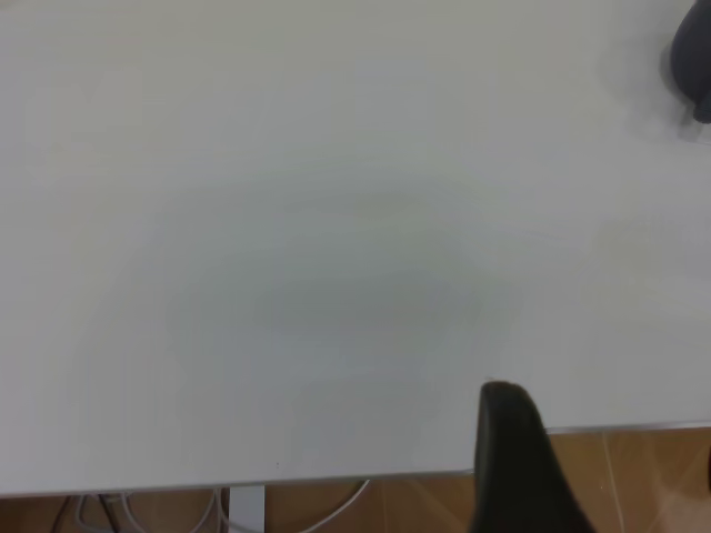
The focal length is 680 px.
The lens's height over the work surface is 452 mm.
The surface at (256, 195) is 0 mm above the work surface.
